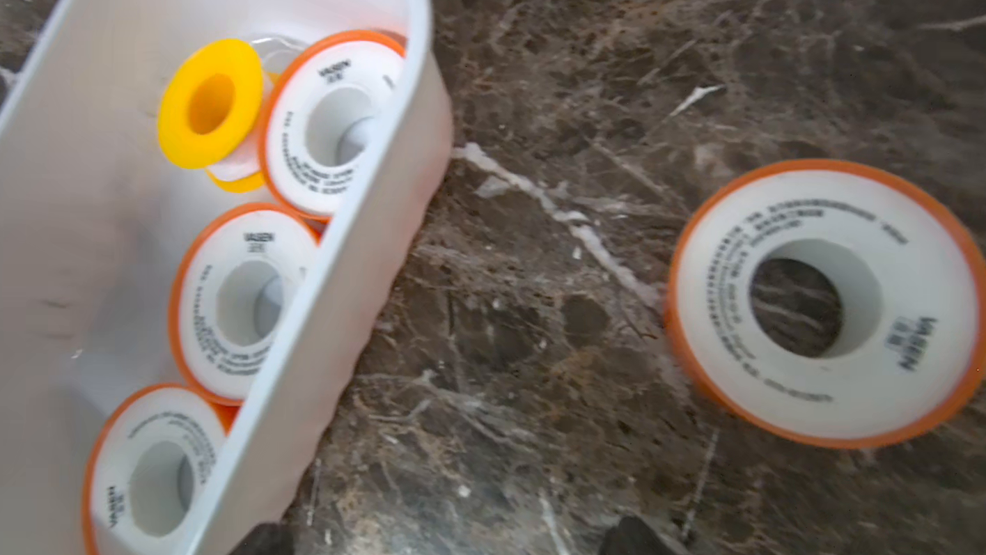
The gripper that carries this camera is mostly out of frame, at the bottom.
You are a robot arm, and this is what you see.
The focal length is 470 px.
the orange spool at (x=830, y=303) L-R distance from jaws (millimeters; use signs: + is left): -117
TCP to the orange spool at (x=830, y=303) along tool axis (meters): 0.064
